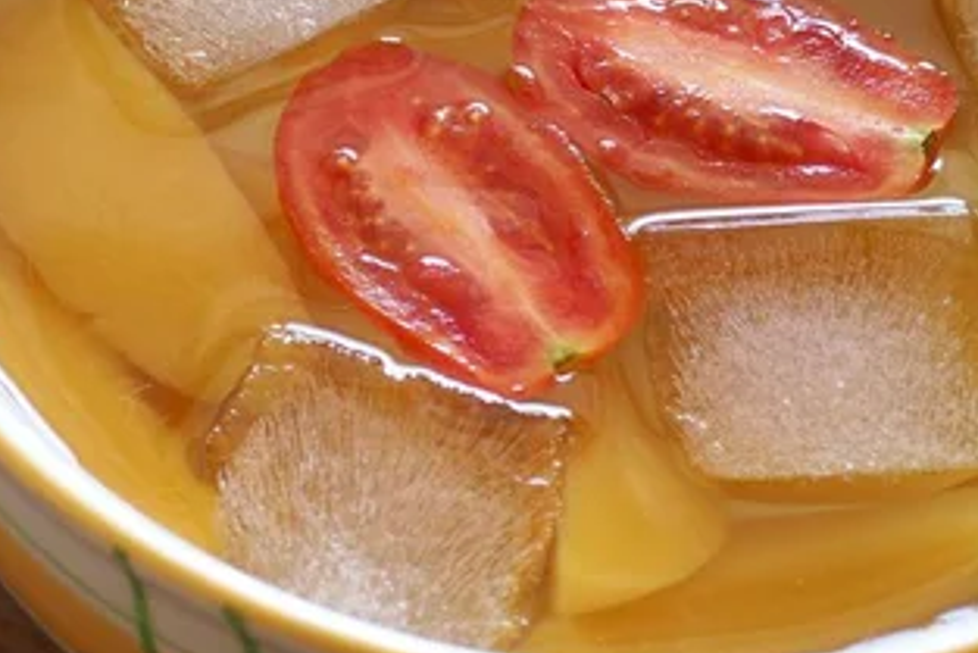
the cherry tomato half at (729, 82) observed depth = 30cm.
